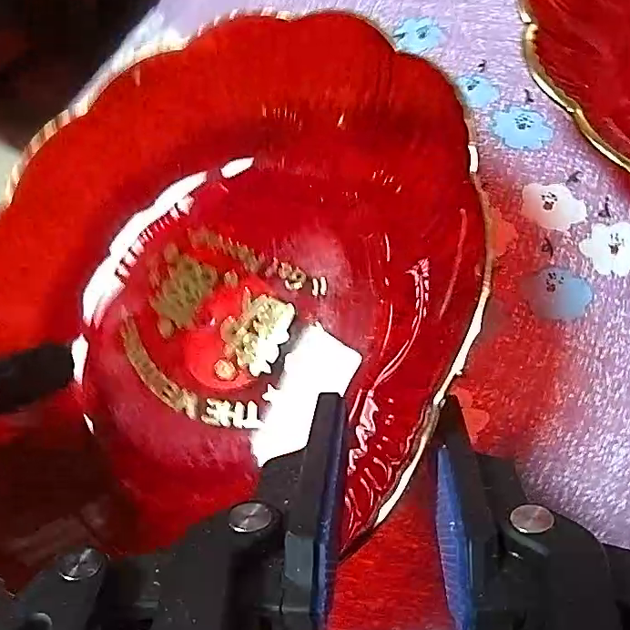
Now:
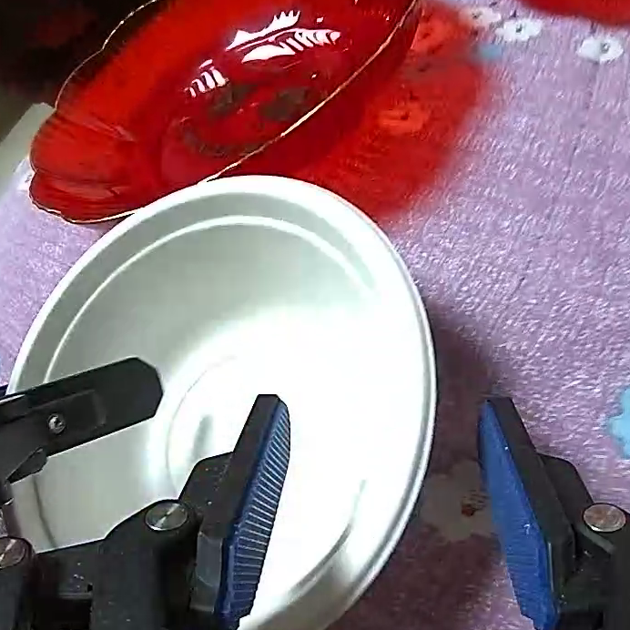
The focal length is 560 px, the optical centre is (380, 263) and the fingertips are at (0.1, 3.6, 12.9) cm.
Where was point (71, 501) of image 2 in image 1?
out of view
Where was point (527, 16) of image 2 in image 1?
[625, 217]
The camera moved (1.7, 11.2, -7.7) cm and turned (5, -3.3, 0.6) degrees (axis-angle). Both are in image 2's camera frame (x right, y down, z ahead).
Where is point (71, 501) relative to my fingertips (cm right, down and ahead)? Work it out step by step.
Match in image 1: out of view, so can't triangulate
Depth ~ 13.0 cm
Right of the camera ~ -8.7 cm
Down from the camera ~ 6.7 cm
Offset = (right, down, depth) - fingertips = (-8.7, 6.7, 13.0) - (0.1, 3.6, 12.9) = (-8.8, 3.1, 0.1) cm
If I closed now, would that point be between the fingertips? no
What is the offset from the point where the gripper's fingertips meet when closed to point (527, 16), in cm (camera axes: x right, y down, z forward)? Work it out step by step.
Match in image 1: (625, 217)
Lens distortion: too large to triangulate
Depth ~ 23.3 cm
Right of the camera ~ 6.8 cm
Down from the camera ~ -11.3 cm
Offset = (right, down, depth) - fingertips = (6.8, -11.3, 23.3) - (0.1, 3.6, 12.9) = (6.7, -14.9, 10.4) cm
If I closed now, would that point be between the fingertips? no
